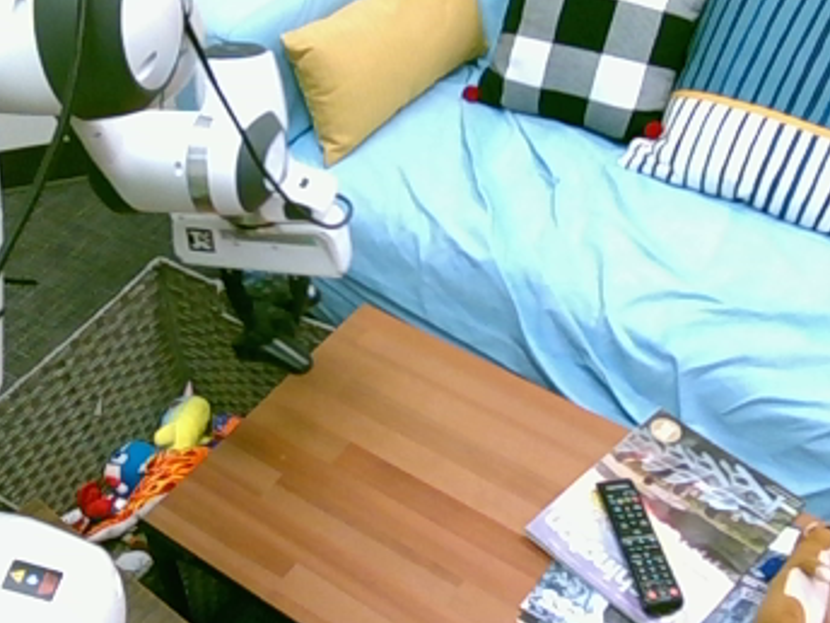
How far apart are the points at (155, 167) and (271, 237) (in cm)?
20.1
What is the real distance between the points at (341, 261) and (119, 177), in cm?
26.9
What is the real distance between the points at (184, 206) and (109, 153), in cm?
9.3
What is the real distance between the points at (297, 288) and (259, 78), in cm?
26.0
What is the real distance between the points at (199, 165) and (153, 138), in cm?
5.0
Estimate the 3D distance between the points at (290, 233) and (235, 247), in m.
0.071
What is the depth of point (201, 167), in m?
0.856
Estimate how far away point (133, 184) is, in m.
0.868
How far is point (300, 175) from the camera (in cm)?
100.8
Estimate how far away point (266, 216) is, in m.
0.989
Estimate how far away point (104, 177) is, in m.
0.860
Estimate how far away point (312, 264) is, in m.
1.042
